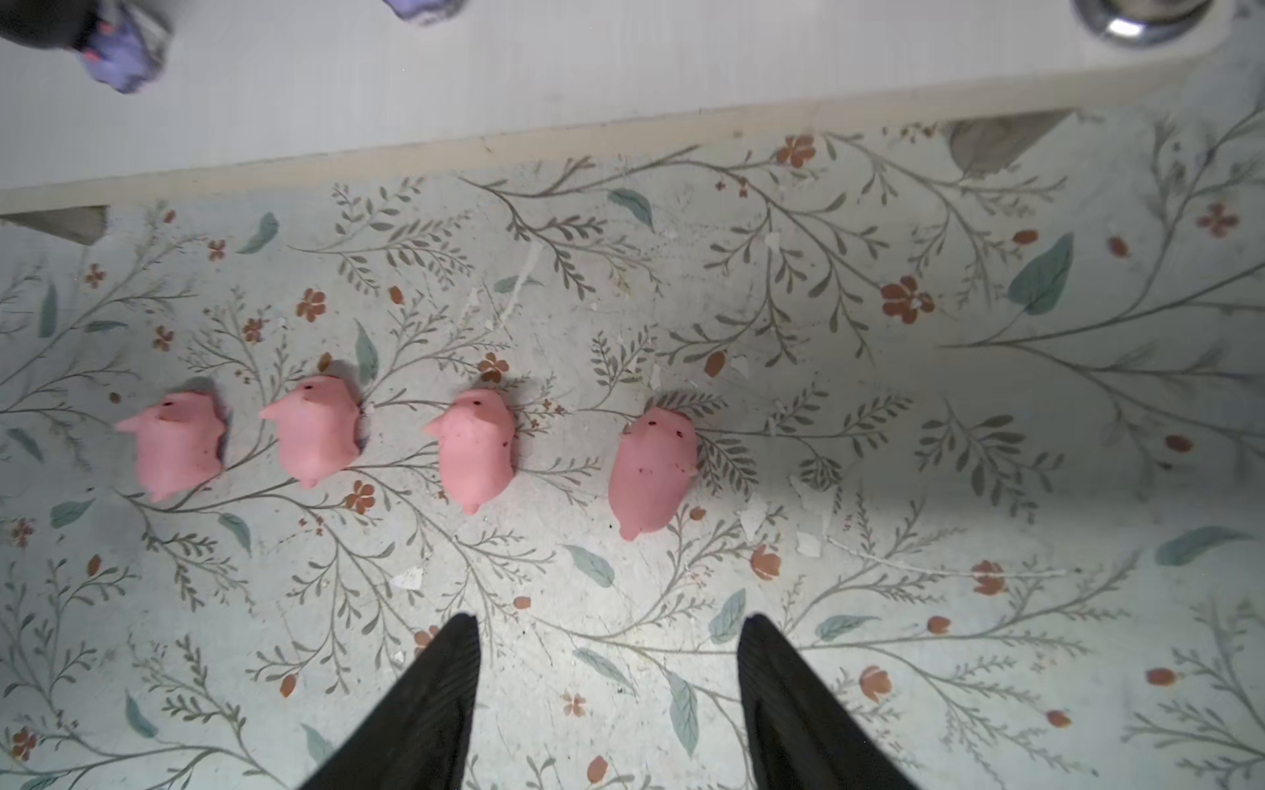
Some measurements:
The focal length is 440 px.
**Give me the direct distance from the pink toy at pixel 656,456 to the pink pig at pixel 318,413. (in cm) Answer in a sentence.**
distance from the pink toy at pixel 656,456 to the pink pig at pixel 318,413 is roughly 14.9 centimetres

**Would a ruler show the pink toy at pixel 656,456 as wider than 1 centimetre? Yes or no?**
Yes.

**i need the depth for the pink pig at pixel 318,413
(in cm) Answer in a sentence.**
From the lens, the pink pig at pixel 318,413 is about 19.6 centimetres away.

